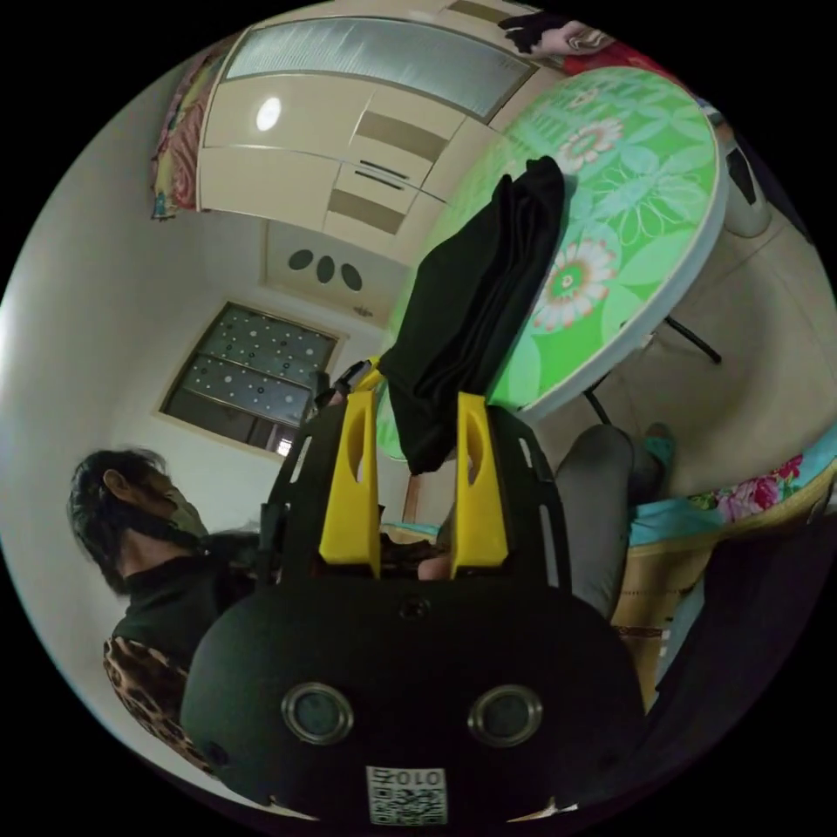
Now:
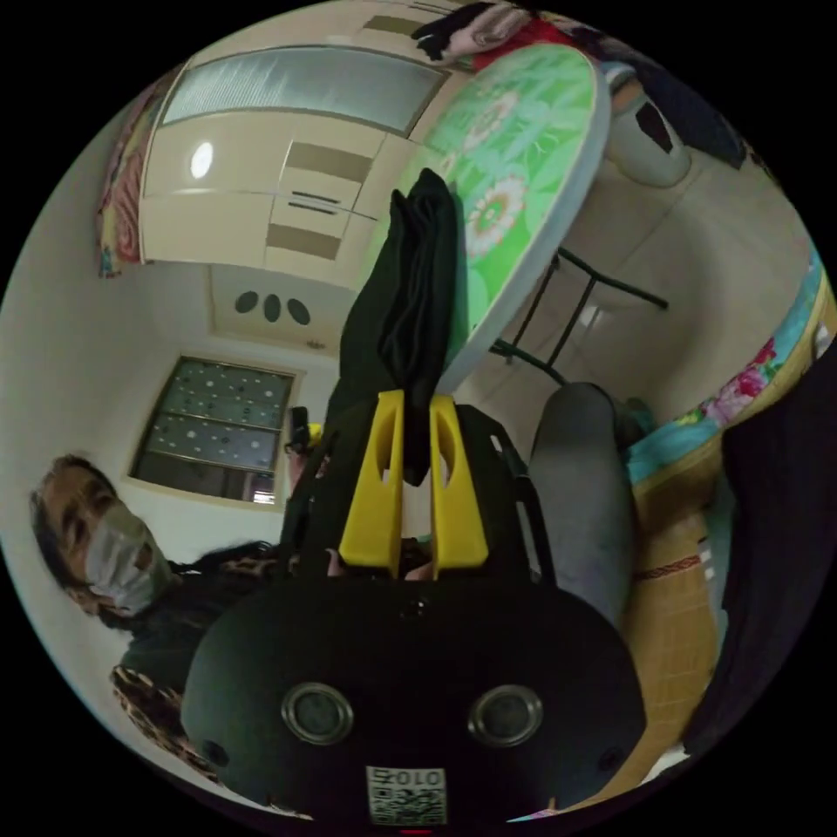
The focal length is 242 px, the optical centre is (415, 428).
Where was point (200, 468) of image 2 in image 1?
[232, 412]
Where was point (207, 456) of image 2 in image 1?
[241, 403]
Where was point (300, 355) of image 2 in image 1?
[346, 319]
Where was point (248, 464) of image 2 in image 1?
[279, 416]
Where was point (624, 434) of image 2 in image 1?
[640, 491]
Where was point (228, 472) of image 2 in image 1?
[258, 420]
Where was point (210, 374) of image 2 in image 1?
[255, 324]
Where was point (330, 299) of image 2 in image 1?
[384, 271]
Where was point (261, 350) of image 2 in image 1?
[309, 309]
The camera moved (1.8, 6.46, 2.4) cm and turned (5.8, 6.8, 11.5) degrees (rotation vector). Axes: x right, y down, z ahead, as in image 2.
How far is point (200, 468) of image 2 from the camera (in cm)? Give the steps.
Match in image 1: (232, 412)
Lens distortion: too large to triangulate
Depth by eye ≈ 192.4 cm
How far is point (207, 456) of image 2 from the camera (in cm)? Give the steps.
Match in image 1: (241, 403)
Lens distortion: too large to triangulate
Depth by eye ≈ 201.4 cm
